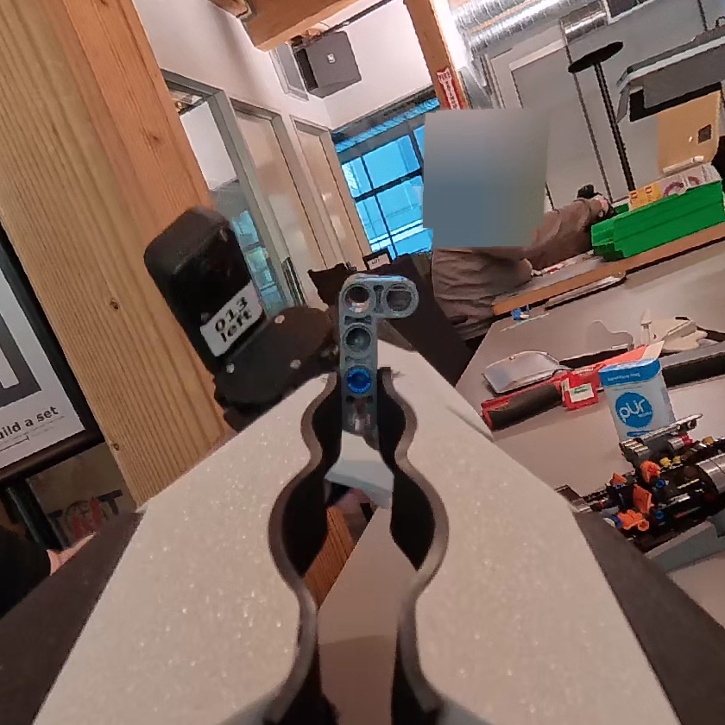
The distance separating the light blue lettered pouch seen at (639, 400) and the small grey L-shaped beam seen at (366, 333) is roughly 20 inches.
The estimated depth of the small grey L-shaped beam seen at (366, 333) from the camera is 5 inches.
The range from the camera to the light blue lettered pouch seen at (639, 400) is 23 inches.
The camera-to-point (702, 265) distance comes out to 60 inches.
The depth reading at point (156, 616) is 3 inches.
